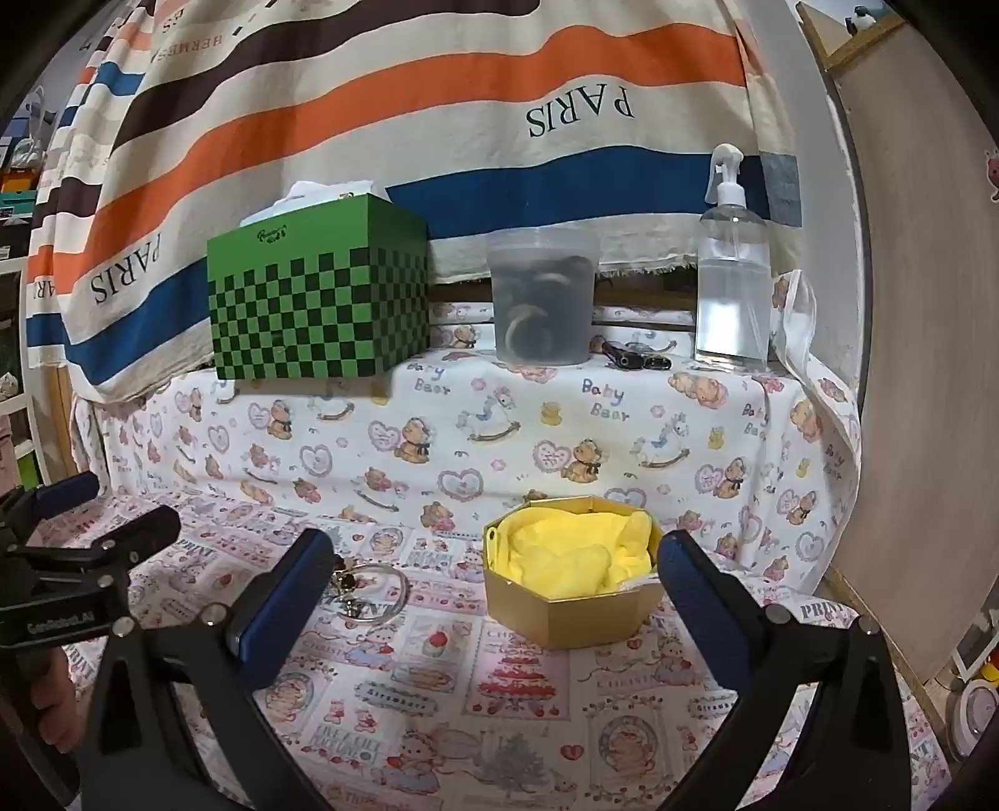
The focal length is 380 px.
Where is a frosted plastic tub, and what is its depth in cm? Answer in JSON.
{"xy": [542, 271], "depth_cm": 26.4}
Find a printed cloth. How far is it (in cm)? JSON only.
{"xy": [525, 111], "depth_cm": 28.8}
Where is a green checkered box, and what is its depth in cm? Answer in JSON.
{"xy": [320, 291], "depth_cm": 24.3}
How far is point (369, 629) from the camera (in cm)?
20.5
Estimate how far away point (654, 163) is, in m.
0.265
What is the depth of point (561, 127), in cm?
27.2
